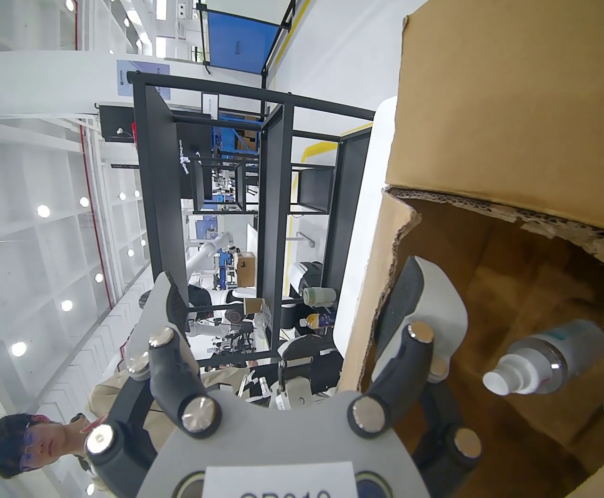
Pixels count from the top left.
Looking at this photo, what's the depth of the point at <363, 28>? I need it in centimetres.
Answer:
131.0 centimetres
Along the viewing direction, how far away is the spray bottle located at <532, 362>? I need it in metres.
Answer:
0.128 metres
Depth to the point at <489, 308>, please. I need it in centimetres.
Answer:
24.2 centimetres
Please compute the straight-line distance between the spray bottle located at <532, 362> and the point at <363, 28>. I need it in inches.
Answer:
74.6 inches
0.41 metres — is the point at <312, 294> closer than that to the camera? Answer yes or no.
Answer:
no
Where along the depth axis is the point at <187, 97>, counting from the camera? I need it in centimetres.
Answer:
267.5 centimetres
